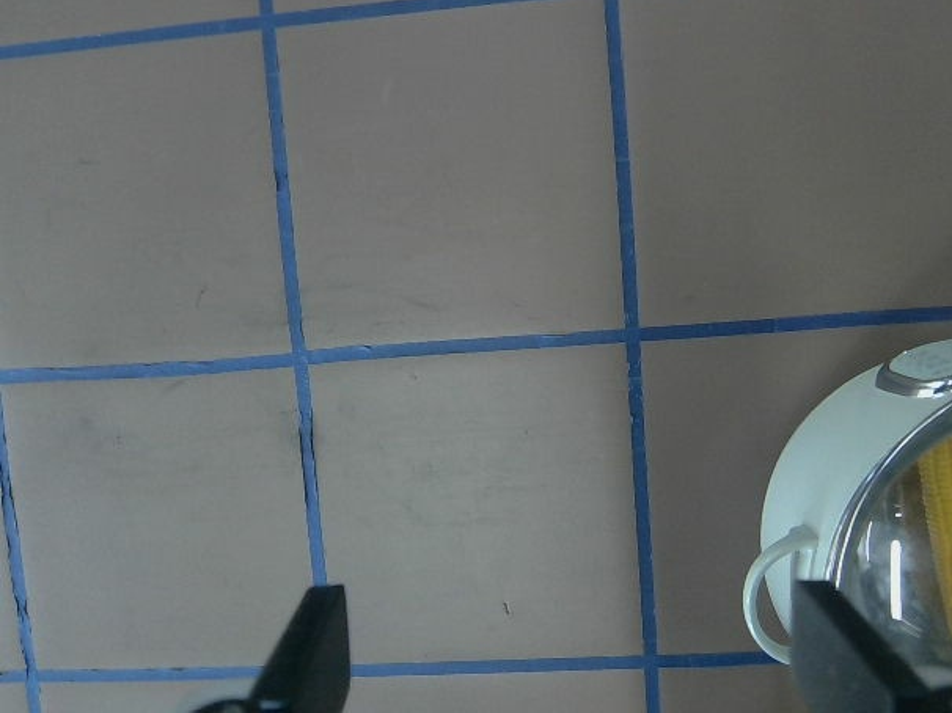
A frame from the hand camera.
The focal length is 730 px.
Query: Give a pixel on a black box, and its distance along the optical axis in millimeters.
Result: I can't see the black box here.
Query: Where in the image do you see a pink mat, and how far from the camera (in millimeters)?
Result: I can't see the pink mat here.
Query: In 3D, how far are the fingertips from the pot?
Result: about 312 mm
